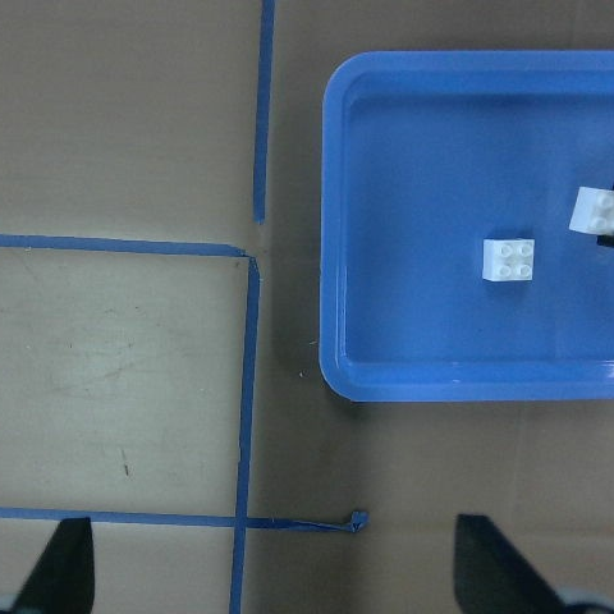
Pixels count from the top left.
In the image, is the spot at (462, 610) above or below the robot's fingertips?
Below
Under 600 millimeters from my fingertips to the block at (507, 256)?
Yep
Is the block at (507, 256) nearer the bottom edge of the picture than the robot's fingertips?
Nope
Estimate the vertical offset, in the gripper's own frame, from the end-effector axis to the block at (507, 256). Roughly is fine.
64 millimeters up
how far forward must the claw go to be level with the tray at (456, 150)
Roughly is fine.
333 millimeters
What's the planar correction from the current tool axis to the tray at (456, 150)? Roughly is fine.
164 millimeters to the right; 148 millimeters up
